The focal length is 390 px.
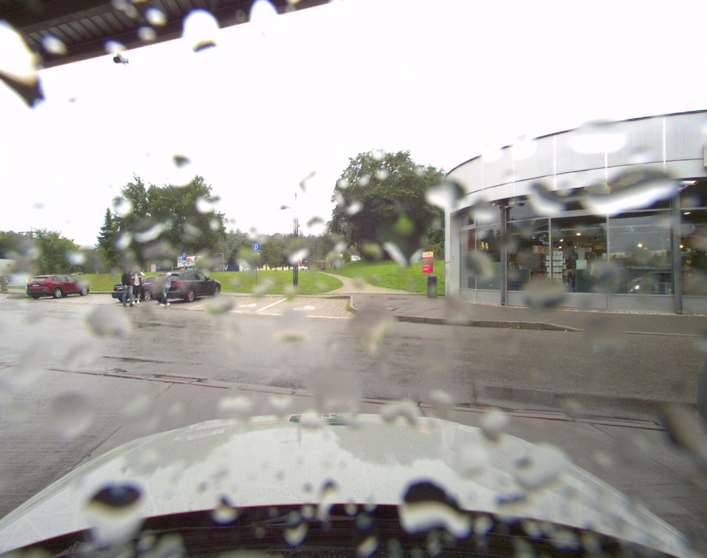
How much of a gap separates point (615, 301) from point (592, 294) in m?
0.59

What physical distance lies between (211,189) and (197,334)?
49.5 metres

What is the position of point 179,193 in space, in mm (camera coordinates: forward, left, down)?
(52525, 24421, -11841)

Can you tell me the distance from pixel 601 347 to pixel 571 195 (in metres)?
6.70

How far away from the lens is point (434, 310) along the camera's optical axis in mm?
12321

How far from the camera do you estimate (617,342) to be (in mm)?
8351

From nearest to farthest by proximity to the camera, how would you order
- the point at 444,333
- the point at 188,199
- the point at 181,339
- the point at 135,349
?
1. the point at 135,349
2. the point at 181,339
3. the point at 444,333
4. the point at 188,199

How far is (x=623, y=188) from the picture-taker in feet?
41.1

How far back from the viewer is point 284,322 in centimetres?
1115

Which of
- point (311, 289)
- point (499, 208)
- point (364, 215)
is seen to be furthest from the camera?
point (364, 215)

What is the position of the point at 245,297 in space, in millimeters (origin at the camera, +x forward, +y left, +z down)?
(21224, 6005, 1035)

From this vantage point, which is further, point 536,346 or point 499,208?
point 499,208

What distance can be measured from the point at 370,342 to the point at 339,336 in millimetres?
1042

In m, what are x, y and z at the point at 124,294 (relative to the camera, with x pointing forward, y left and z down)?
(17.77, 10.89, 0.74)

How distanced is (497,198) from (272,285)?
55.8 feet

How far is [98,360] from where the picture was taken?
649 cm

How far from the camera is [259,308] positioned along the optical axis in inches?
636

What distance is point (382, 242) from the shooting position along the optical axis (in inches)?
1826

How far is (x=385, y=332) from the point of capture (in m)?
9.38

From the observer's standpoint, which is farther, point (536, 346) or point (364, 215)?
point (364, 215)

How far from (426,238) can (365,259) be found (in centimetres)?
1455

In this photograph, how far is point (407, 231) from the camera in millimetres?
43746

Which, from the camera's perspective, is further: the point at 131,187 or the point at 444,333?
the point at 131,187
